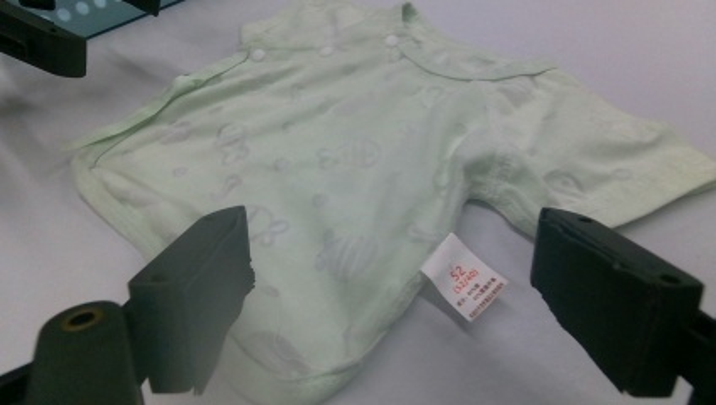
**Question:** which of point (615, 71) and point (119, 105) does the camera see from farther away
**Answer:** point (119, 105)

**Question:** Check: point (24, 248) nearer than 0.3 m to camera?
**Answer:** Yes.

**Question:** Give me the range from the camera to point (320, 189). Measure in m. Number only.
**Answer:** 0.18

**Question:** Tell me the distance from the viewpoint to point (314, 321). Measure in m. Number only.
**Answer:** 0.14

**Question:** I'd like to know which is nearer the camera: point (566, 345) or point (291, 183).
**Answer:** point (566, 345)

